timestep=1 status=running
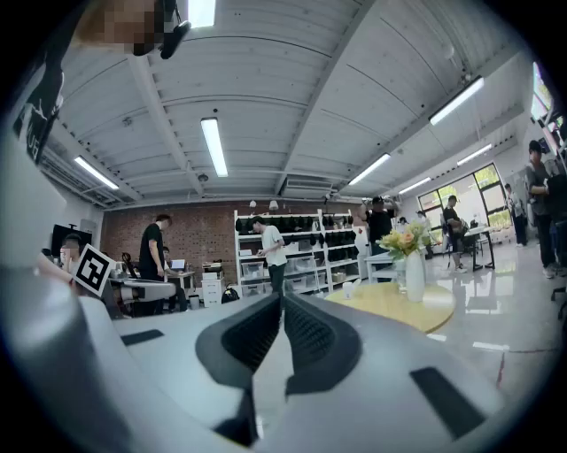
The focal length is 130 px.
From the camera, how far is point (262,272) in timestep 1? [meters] roughly 2.45 meters
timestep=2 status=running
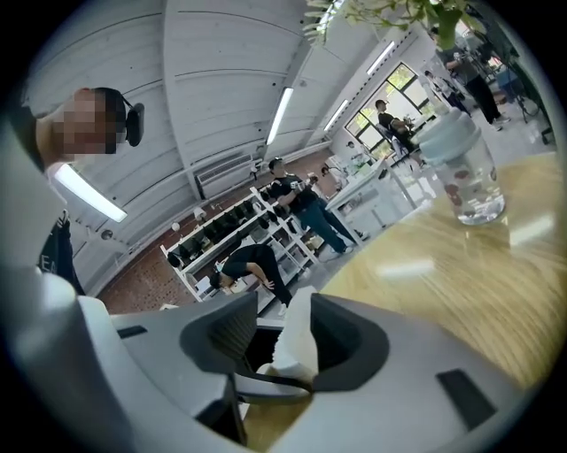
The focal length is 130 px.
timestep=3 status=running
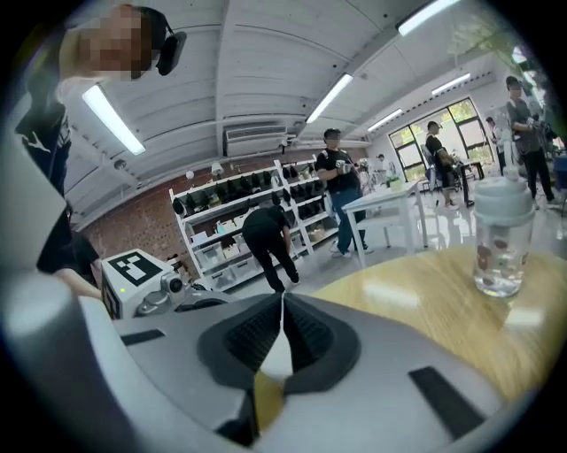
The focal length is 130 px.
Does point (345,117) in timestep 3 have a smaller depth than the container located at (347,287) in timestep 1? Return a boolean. false
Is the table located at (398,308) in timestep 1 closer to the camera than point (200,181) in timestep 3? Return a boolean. true
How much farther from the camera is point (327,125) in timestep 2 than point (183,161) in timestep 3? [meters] 1.21 meters
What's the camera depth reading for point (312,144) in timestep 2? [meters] roughly 4.47 meters
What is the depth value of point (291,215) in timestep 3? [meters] roughly 2.67 meters
